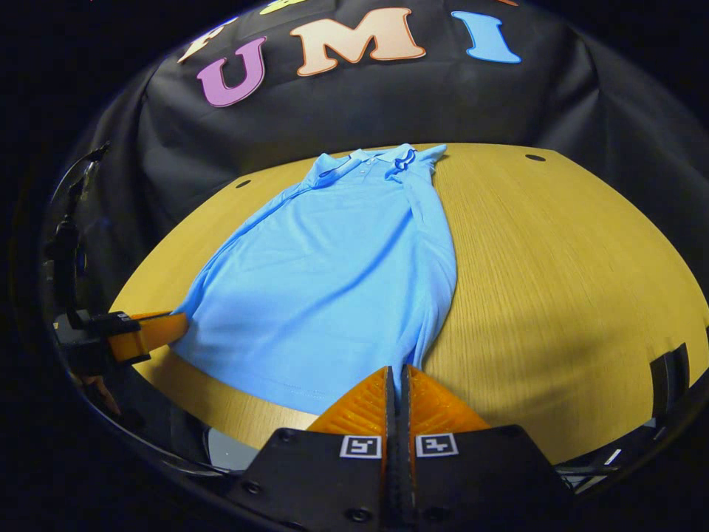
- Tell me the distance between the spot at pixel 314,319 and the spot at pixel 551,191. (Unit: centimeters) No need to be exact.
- 41 centimeters
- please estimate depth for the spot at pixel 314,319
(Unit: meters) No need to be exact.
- 0.20 meters
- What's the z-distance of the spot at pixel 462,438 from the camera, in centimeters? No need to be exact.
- 6 centimeters
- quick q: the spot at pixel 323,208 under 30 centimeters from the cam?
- No
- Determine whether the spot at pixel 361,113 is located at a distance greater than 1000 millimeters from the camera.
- No
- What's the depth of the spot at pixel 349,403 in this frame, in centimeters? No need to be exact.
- 10 centimeters
